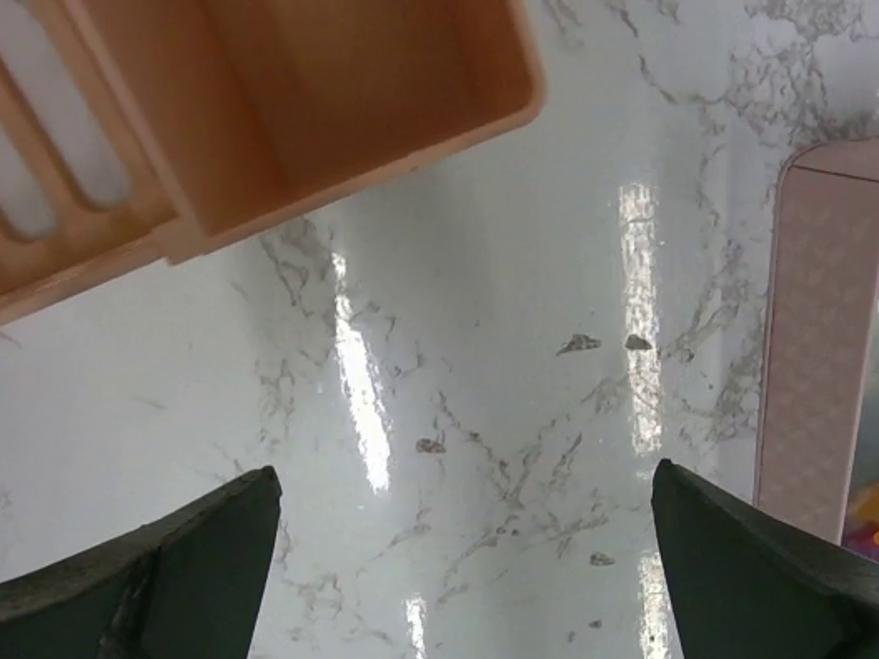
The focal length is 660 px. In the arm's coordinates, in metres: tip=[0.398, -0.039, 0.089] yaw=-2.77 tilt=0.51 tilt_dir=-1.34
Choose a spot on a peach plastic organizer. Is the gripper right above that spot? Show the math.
Peach plastic organizer: pixel (345, 100)
Spot straight below the gripper: (447, 375)
Gap right in the picture ≈ -0.027 m
Gap up in the picture ≈ 0.084 m
Picture right, in the arm's axes = (cos(yaw), sin(yaw)) = (cos(-2.77), sin(-2.77)) = (-0.932, -0.363)
Picture up, in the arm's axes = (-sin(yaw), cos(yaw)) = (0.363, -0.932)
Move = gap right * picture right + gap up * picture up = -0.027 * (-0.932, -0.363) + 0.084 * (0.363, -0.932) = (0.056, -0.068) m
New position = tip + move = (0.398, -0.039) + (0.056, -0.068) = (0.454, -0.107) m
Distance to move = sqrt(0.056^2 + (-0.068)^2) = 0.088 m
Lined up (within 0.02 m)? 0.088 >= 0.02, so no
